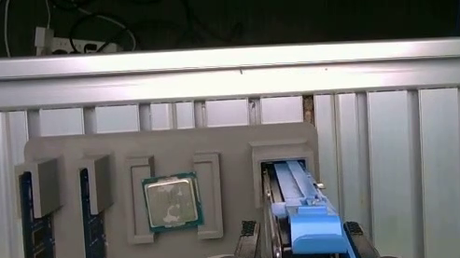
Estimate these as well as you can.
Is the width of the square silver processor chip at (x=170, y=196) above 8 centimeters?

No

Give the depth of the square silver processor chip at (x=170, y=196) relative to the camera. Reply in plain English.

The camera sees the square silver processor chip at (x=170, y=196) at a depth of 24.9 centimeters.

